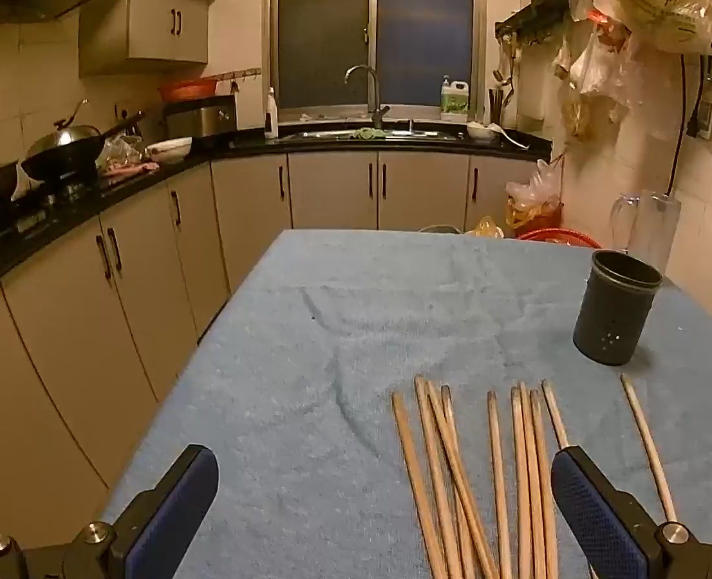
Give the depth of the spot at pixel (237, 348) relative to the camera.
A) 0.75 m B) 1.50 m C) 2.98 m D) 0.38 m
D) 0.38 m
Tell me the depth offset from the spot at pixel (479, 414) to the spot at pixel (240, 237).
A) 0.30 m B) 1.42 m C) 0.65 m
B) 1.42 m
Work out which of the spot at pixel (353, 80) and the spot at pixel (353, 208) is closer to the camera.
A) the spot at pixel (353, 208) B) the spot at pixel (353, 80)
A) the spot at pixel (353, 208)
